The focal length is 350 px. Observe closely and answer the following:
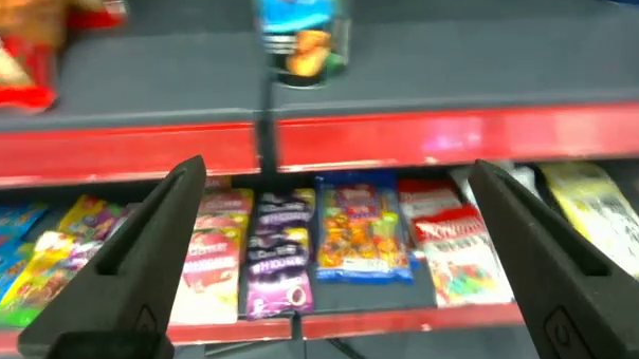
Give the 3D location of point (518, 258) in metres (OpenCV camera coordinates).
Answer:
(0.057, 0.023, 0.100)

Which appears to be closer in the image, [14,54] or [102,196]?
[14,54]

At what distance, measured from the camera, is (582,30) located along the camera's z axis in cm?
33.2

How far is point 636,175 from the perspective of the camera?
2.491 feet

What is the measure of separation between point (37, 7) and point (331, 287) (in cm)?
50.8

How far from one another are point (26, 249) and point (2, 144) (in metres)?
0.52

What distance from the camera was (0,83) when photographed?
10.11 inches

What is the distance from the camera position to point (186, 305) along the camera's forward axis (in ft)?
1.82

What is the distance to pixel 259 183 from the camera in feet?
2.38

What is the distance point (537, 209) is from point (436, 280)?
1.734 feet

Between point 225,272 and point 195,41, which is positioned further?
point 225,272

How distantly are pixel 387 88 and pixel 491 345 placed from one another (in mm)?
905

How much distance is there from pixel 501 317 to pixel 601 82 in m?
0.45

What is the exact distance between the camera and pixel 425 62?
0.964 ft

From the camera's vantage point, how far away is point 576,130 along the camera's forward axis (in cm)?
26.5

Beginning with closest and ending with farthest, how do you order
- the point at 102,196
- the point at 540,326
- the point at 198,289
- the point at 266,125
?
the point at 540,326
the point at 266,125
the point at 198,289
the point at 102,196

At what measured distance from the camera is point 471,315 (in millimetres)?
576

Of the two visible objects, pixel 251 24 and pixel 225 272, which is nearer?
pixel 251 24

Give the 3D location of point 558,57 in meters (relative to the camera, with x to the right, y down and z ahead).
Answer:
(0.200, -0.103, 0.299)

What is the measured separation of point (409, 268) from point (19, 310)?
638mm

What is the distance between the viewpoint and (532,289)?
94mm

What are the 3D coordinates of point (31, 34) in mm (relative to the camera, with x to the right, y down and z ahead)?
(-236, -119, 280)

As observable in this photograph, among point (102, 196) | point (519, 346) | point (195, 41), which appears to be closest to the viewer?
point (195, 41)
